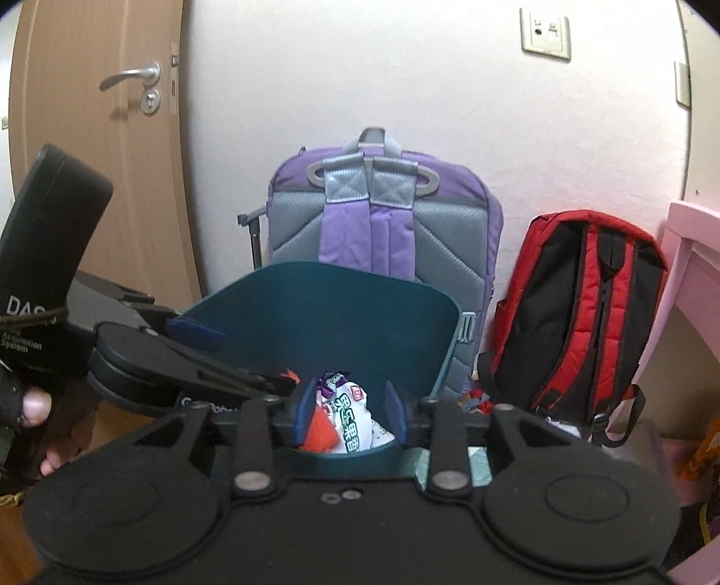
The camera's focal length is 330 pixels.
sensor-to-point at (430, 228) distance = 13.8 in
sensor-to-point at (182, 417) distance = 3.0 in
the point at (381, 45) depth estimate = 15.7 in
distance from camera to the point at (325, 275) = 13.9 in
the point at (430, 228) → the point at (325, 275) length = 4.9 in
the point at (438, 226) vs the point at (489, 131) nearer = the point at (438, 226)
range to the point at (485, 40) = 13.6 in
